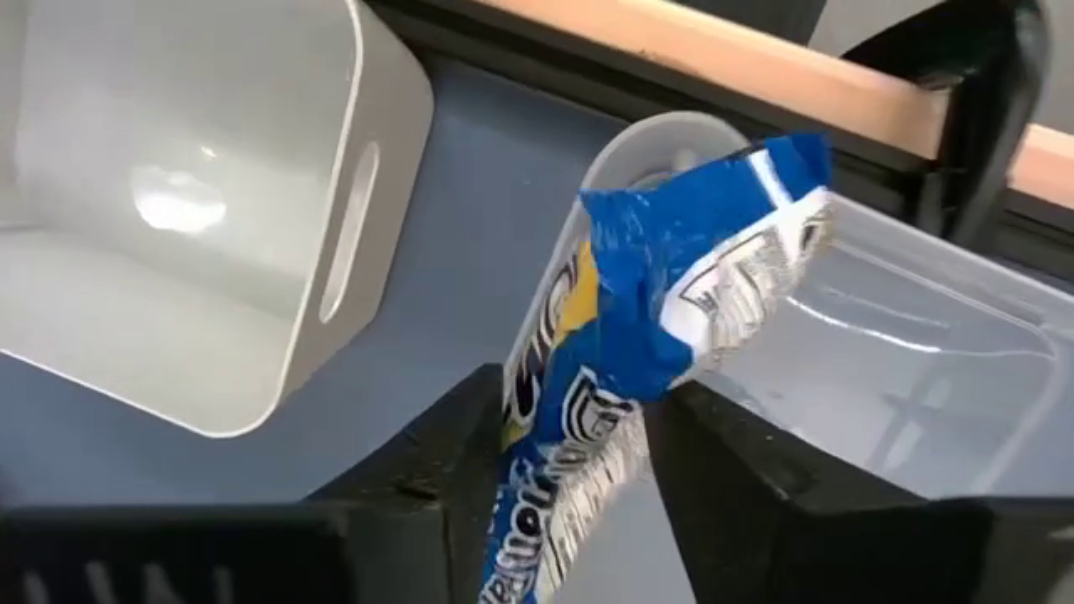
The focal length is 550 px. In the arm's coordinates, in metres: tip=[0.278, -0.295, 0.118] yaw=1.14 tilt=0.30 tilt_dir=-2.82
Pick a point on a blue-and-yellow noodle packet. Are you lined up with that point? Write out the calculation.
Blue-and-yellow noodle packet: pixel (646, 321)
Spot straight below the gripper: (589, 393)
Offset right in the picture ≈ 0.011 m
Offset up in the picture ≈ 0.019 m
Picture right, in the arm's axes = (cos(yaw), sin(yaw)) = (cos(1.14), sin(1.14)) = (0.418, 0.909)
Picture up, in the arm's axes = (-sin(yaw), cos(yaw)) = (-0.909, 0.418)
Move = offset right * picture right + offset up * picture up = 0.011 * (0.418, 0.909) + 0.019 * (-0.909, 0.418) = (-0.013, 0.018) m
Target = tip + move = (0.278, -0.295) + (-0.013, 0.018) = (0.265, -0.277) m
Distance to move = sqrt((-0.013)^2 + 0.018^2) = 0.022 m
Lined up (within 0.02 m)? 0.022 >= 0.02, so no
